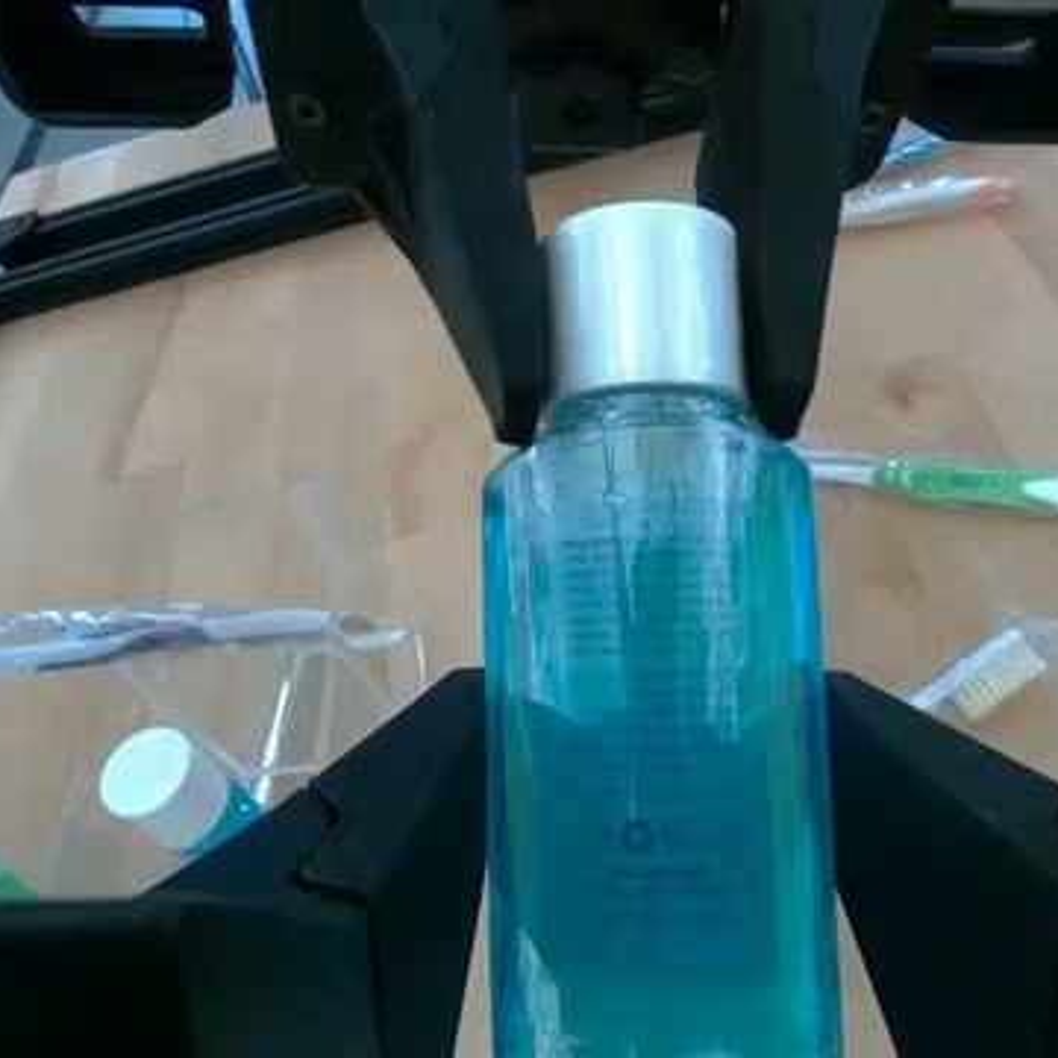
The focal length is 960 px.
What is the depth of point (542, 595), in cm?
9.0
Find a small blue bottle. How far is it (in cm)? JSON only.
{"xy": [662, 886], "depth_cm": 8.2}
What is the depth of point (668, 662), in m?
0.086
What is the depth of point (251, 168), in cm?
54.7
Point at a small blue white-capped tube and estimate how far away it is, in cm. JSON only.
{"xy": [174, 792], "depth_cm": 21.2}
